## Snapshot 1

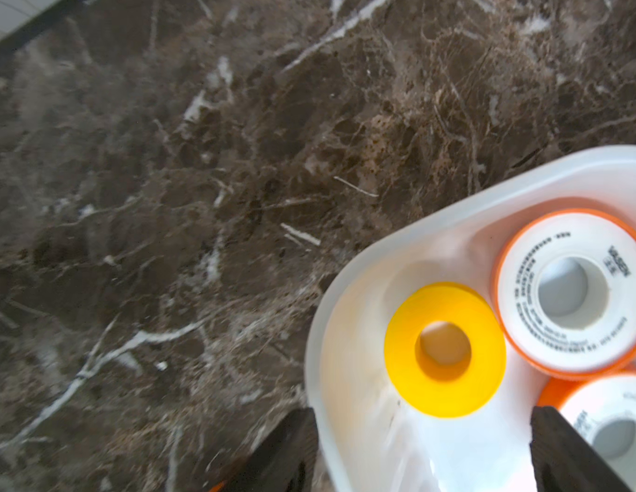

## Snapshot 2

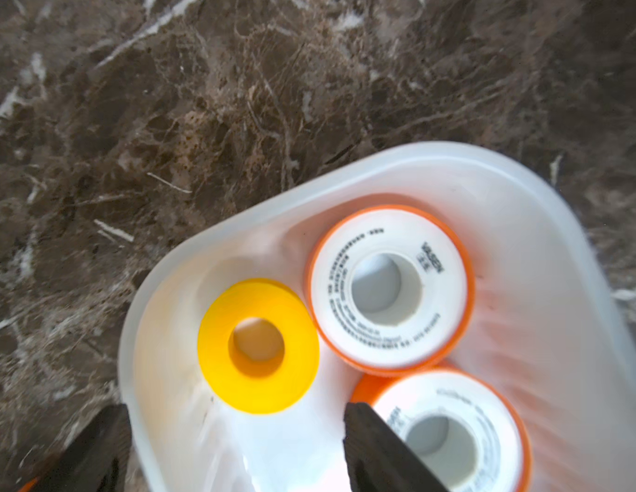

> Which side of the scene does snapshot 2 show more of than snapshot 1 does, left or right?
Right.
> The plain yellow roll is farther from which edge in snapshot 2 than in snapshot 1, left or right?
Right.
